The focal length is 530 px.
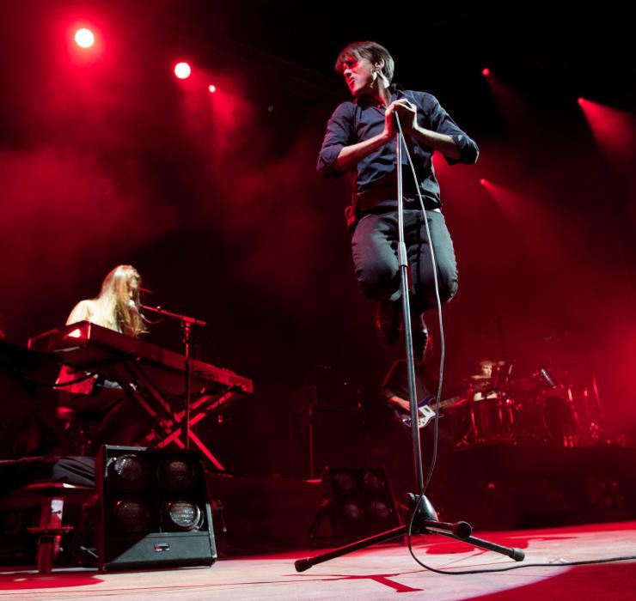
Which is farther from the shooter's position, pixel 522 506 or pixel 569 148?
pixel 569 148

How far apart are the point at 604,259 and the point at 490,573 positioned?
734 centimetres

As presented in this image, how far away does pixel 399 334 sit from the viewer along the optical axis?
2.20m

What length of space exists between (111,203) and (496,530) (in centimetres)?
484

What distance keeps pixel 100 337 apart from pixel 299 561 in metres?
2.22

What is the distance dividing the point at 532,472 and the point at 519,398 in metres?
2.00

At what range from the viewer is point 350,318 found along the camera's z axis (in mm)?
7121

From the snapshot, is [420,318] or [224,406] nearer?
[420,318]

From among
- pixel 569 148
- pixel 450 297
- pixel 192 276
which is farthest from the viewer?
pixel 569 148

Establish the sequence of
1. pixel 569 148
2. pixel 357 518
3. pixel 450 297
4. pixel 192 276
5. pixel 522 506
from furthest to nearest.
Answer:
pixel 569 148, pixel 192 276, pixel 522 506, pixel 357 518, pixel 450 297

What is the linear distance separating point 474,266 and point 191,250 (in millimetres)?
4055

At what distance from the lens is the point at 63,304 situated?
5.25 metres

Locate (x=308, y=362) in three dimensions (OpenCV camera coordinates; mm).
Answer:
(-124, 782, 6684)

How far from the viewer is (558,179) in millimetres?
7695

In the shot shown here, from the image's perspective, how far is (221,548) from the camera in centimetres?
292

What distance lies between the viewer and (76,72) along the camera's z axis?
18.5 ft

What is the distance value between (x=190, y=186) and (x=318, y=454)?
341cm

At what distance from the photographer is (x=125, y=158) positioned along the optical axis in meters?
5.90

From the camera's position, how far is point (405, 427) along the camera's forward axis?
4453 mm

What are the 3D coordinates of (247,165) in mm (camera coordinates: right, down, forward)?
(-895, -1729, 6801)

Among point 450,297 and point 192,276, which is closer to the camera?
point 450,297

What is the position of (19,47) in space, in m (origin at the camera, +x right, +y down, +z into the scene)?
(-2.97, -2.52, 5.30)

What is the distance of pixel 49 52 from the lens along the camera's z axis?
5512mm
